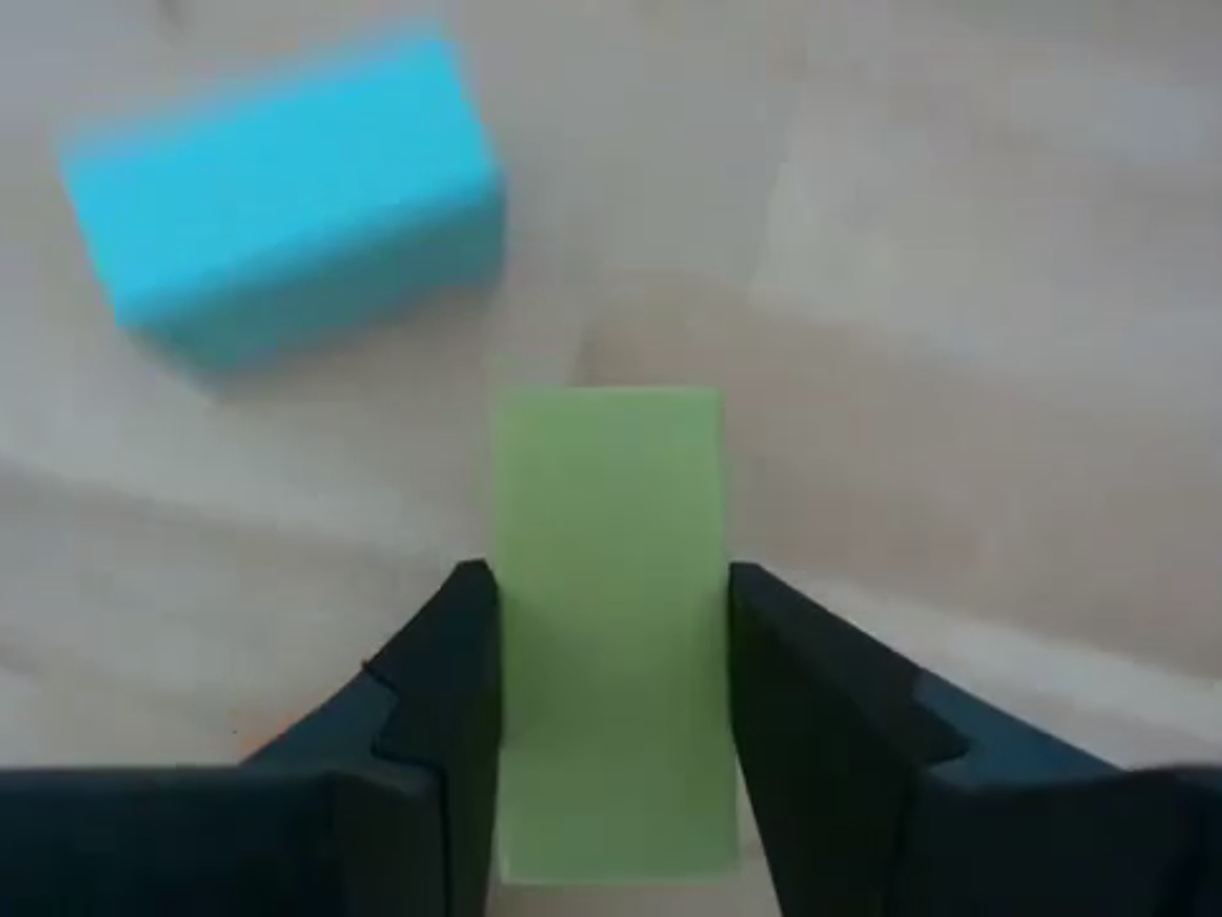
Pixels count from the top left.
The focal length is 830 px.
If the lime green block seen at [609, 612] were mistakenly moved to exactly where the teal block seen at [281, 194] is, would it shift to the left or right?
Left.
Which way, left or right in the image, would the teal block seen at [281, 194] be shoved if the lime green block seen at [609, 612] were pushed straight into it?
Left.
